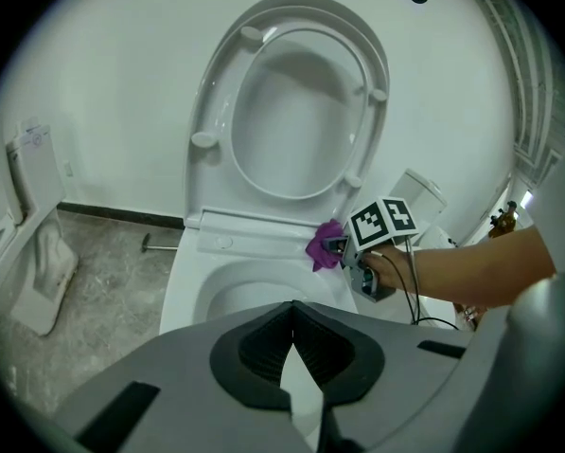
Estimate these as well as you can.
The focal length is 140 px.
Work out how far the surface at (x=317, y=295) is from the camera's viewpoint. 32.2 cm
I want to know how far the surface at (x=340, y=151) is from the camera. 30.7 cm
Give me the depth of the surface at (x=312, y=226). 36.8 cm
